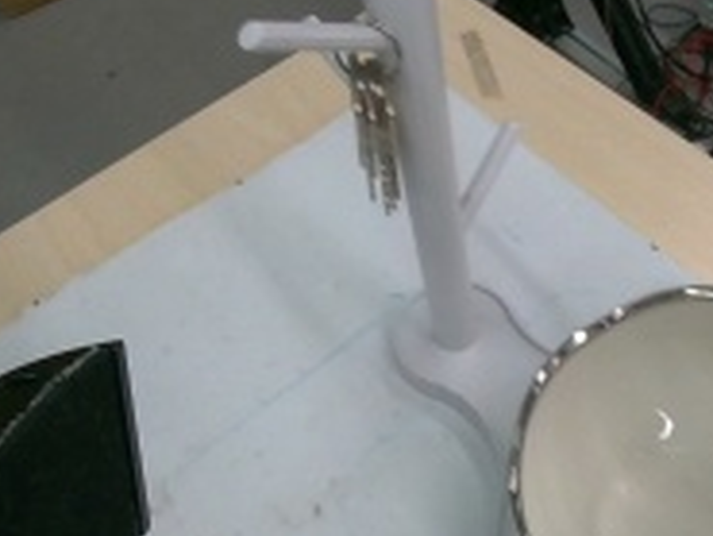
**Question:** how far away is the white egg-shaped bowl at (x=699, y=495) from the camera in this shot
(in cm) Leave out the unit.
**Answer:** 31.7

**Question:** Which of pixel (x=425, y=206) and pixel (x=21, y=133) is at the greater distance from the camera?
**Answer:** pixel (x=21, y=133)

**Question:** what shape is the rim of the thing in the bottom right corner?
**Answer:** round

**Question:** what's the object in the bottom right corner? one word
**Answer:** bowl

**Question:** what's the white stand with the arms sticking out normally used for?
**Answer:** hanging things on

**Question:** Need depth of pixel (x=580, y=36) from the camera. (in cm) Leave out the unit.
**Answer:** 147.2

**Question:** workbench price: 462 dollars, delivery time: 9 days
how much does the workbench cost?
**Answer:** 462 dollars

